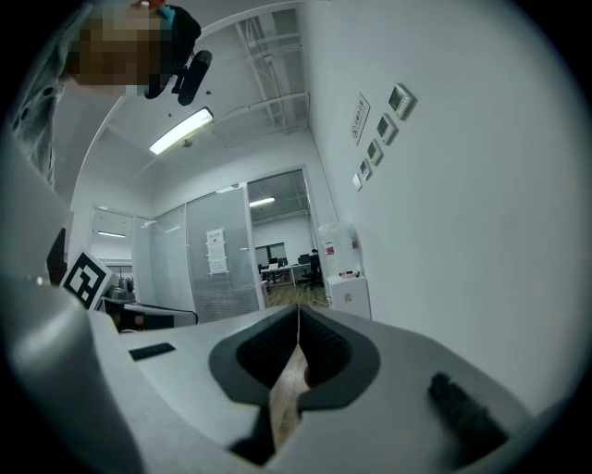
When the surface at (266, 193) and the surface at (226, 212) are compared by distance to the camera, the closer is the surface at (226, 212).
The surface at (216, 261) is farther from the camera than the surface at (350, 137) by 1.22 m.
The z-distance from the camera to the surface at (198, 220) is 2.06 m.
